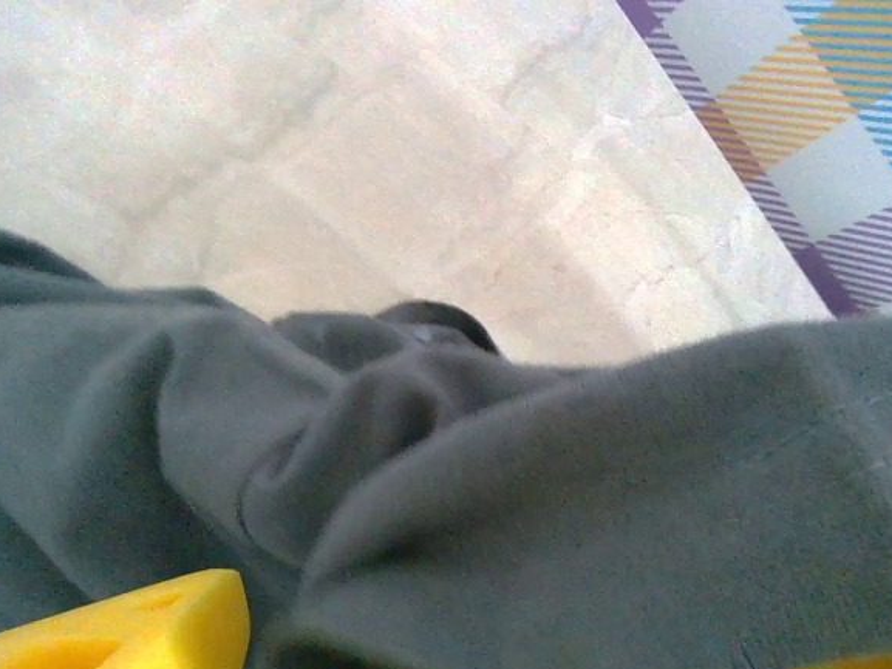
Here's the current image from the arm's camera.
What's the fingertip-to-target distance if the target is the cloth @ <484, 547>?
3.7 centimetres
